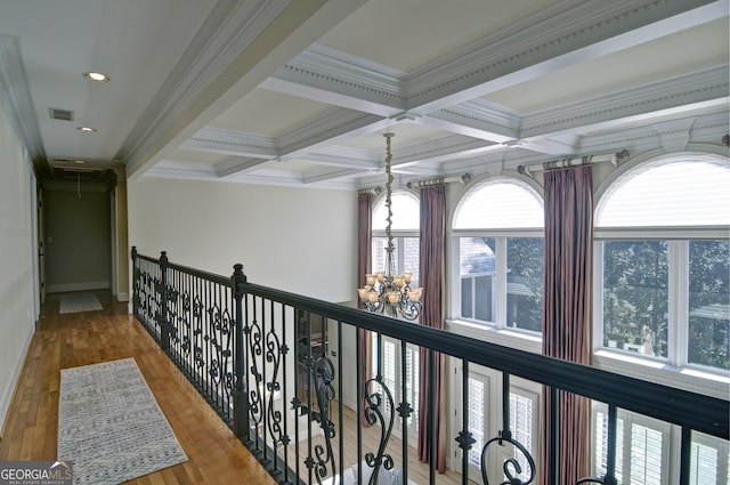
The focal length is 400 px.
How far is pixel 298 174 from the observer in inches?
300

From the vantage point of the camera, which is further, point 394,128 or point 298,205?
point 298,205

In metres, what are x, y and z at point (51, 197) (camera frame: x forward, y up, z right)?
(8.47, 0.95, -6.70)

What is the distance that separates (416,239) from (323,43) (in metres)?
5.25

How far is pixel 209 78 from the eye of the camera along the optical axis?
261 centimetres

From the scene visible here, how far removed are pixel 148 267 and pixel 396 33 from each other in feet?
13.5

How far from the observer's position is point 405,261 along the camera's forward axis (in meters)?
7.81

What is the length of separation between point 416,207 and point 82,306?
5891 mm

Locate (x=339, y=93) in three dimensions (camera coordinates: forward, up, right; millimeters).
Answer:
(2701, 1021, -175)

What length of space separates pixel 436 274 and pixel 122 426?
195 inches

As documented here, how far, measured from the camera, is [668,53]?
2.63 metres

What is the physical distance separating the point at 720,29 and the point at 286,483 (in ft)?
11.3

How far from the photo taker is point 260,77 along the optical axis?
7.30 feet

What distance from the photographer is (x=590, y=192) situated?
183 inches

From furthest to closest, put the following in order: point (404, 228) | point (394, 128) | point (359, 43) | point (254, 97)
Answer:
point (404, 228), point (394, 128), point (254, 97), point (359, 43)

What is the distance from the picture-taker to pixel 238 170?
6.02 m

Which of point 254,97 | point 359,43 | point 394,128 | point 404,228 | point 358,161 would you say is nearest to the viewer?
point 359,43

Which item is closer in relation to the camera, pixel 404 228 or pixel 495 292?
pixel 495 292

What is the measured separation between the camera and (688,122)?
3887mm

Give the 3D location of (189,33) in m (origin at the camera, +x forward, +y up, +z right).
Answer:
(2.37, 1.25, -1.05)

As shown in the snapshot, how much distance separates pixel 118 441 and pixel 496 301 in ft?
16.5

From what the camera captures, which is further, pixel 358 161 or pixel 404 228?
pixel 404 228

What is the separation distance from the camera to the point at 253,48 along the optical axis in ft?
6.83
